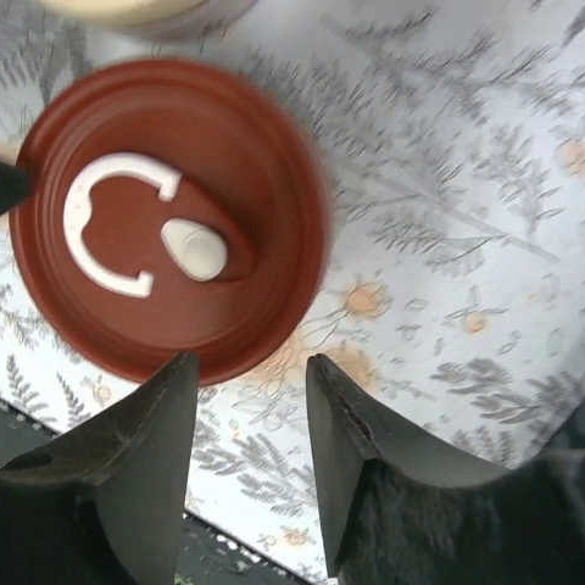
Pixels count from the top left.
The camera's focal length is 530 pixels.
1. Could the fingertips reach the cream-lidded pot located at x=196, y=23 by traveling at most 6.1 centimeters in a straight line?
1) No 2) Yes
1)
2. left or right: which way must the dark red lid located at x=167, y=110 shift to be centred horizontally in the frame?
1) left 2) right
2)
